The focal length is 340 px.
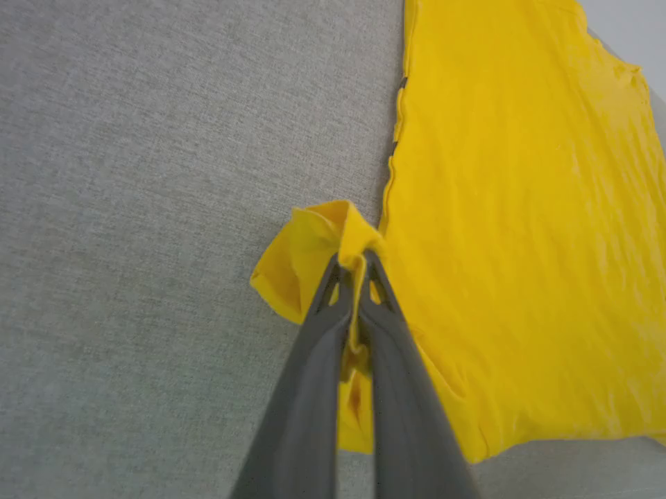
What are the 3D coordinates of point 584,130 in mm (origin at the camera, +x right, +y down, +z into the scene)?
(204, -97, 261)

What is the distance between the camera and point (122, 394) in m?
0.127

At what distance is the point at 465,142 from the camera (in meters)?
0.197

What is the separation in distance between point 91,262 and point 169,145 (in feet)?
0.176

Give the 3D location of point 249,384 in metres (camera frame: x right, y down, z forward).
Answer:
(-0.035, 0.057, 0.145)

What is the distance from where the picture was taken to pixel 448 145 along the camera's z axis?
189mm

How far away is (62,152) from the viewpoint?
12.3 centimetres

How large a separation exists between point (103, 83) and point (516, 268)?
228mm

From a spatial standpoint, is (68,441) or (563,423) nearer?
(68,441)

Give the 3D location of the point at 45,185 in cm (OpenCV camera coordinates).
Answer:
(-10.4, -2.3, 12.0)

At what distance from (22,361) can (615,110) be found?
0.438 meters

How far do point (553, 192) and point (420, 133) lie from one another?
11.7cm

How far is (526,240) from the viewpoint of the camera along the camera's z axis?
21.0 cm

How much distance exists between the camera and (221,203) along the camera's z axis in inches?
5.65

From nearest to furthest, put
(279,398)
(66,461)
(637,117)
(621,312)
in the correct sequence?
(279,398), (66,461), (621,312), (637,117)

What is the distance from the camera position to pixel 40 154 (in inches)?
4.74

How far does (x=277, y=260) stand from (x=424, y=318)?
0.261 ft

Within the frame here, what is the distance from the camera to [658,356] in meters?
0.242

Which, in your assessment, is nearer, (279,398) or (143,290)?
(279,398)

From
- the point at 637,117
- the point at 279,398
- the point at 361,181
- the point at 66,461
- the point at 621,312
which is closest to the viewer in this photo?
the point at 279,398

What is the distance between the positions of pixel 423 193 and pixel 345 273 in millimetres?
102

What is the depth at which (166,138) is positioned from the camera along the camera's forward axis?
0.137 metres

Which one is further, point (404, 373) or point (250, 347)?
point (250, 347)
